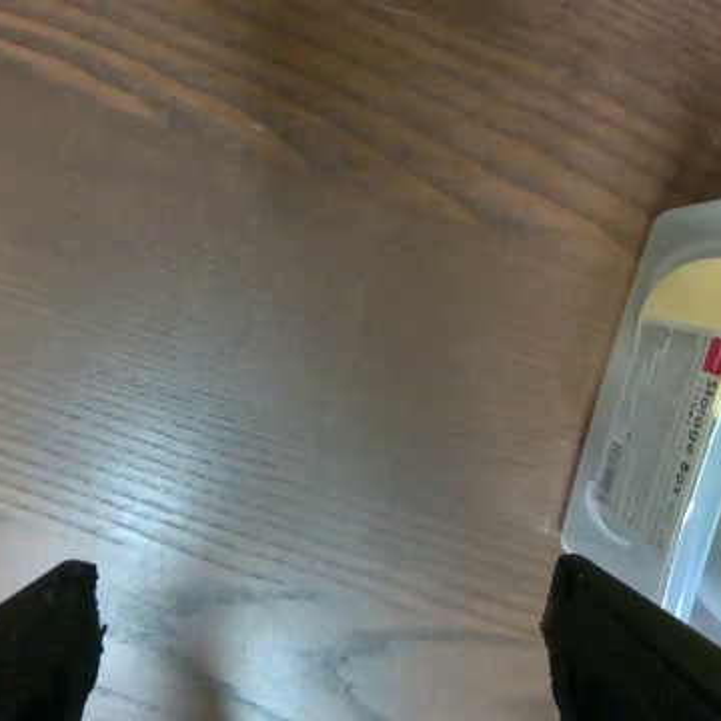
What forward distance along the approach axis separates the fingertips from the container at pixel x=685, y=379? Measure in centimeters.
about 13.2 centimeters
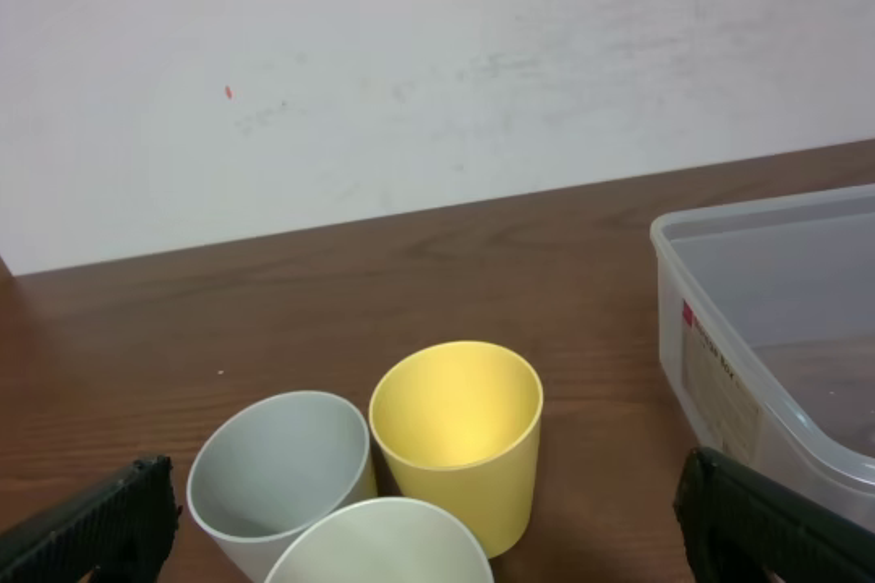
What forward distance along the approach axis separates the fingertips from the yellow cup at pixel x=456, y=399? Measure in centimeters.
about 15.0 centimeters
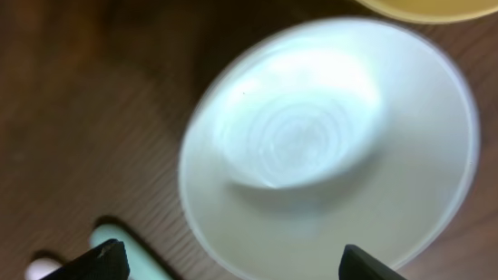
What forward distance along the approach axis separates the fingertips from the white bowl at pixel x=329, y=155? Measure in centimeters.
about 7.9 centimeters
